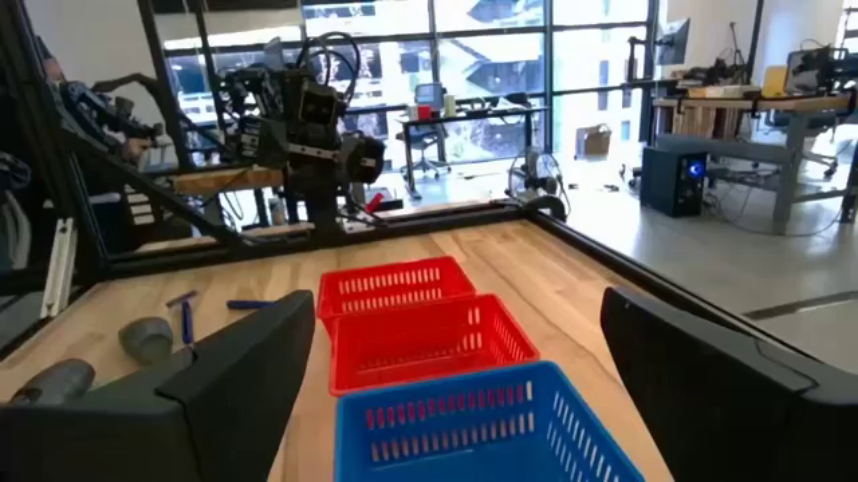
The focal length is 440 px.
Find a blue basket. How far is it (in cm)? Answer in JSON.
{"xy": [496, 426], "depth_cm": 30.7}
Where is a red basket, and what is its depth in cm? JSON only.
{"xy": [460, 336], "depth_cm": 42.3}
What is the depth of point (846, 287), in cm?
206.0
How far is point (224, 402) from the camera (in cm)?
6.7
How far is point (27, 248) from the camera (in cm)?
67.8
